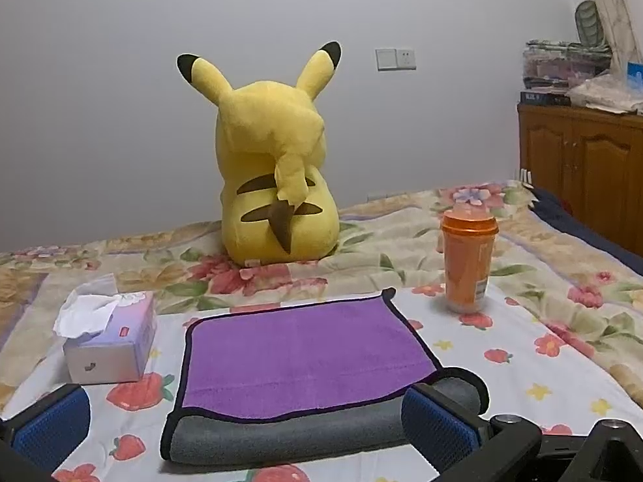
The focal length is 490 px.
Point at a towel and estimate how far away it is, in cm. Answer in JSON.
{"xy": [306, 363], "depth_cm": 56.4}
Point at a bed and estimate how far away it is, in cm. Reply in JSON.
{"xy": [573, 341], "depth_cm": 53.7}
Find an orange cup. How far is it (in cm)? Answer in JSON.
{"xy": [468, 260], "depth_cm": 60.6}
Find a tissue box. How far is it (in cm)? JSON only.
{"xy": [111, 342], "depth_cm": 54.7}
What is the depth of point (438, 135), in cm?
191.2
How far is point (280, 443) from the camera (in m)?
0.41
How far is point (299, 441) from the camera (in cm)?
41.3
